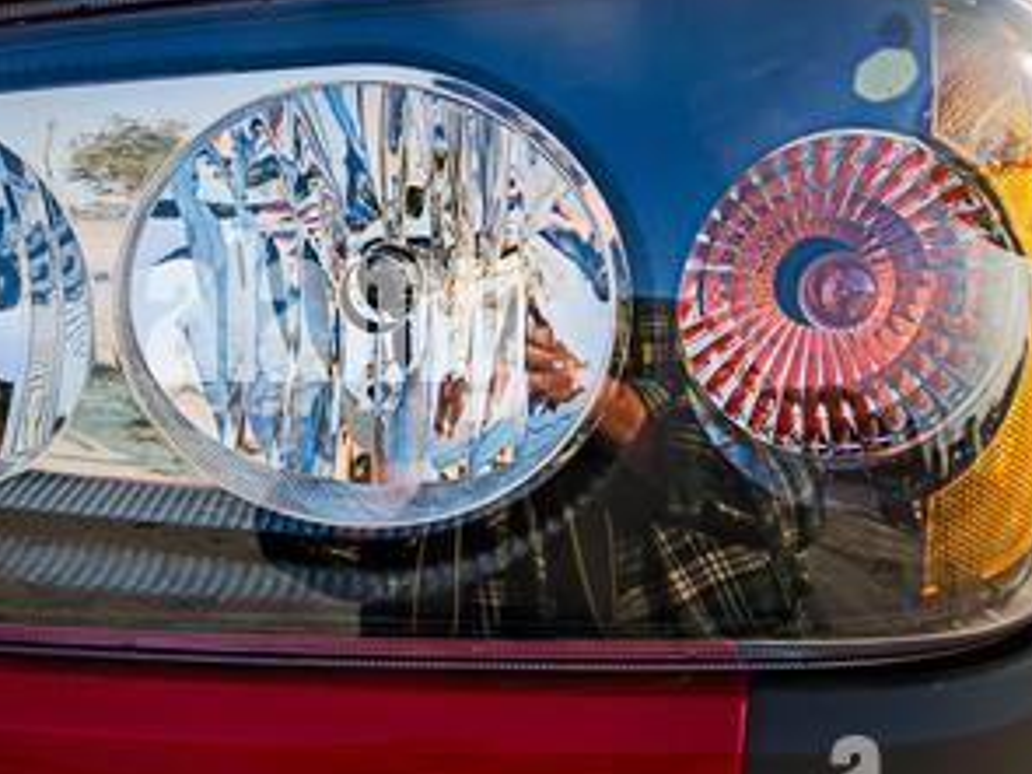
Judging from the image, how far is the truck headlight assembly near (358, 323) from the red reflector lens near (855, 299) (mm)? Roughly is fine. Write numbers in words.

One hundred seventy-four millimetres

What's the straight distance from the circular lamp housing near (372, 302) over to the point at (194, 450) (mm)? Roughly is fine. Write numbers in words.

Ninety millimetres

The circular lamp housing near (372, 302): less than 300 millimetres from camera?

No

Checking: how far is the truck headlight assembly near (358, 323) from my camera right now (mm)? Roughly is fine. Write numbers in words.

Five hundred ninety-three millimetres

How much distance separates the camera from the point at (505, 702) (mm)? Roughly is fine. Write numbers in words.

Five hundred ninety-two millimetres

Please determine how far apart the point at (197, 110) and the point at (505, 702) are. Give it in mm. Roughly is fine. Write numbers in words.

Two hundred forty-two millimetres

